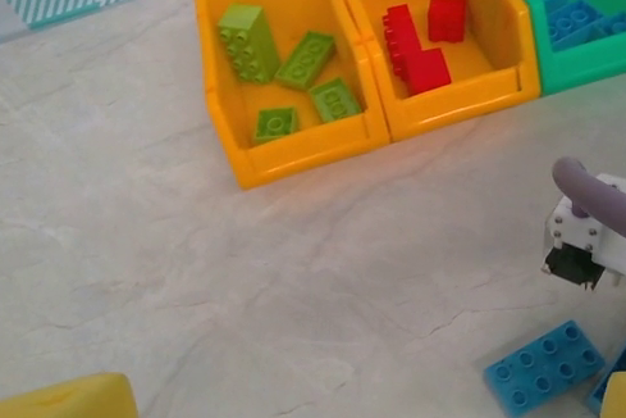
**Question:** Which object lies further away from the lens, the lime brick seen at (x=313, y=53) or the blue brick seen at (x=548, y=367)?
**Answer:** The lime brick

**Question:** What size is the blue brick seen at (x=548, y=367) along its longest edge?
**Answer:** 6.5cm

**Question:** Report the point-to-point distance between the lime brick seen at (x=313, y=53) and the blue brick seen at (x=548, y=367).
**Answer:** 33.1cm

